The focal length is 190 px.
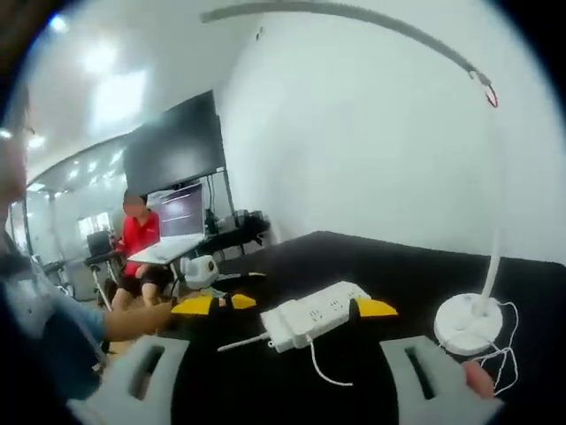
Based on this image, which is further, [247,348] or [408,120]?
[408,120]

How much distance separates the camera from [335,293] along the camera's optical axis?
1.128ft

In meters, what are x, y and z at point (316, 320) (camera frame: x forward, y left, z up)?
(0.284, -0.055, -0.181)

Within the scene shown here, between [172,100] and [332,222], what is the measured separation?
94.29 inches

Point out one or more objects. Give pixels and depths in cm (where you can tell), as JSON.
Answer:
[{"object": "power strip", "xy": [316, 321]}, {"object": "dark screen", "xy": [177, 146], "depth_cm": 67.5}]

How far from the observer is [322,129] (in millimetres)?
819

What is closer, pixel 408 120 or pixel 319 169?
pixel 408 120

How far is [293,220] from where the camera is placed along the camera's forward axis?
1253 mm

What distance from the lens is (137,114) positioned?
1643 millimetres

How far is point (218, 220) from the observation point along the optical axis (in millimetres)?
1738

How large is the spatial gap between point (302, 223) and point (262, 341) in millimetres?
916

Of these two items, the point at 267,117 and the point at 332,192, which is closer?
the point at 332,192

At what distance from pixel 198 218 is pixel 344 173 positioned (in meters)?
0.66

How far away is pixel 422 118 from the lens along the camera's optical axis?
1.312ft

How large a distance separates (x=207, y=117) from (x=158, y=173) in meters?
0.35

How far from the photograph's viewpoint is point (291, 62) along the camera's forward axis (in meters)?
0.84

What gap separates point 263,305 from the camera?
0.40 m

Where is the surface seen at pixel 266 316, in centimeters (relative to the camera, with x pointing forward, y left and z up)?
(32.0, 3.4, -19.4)
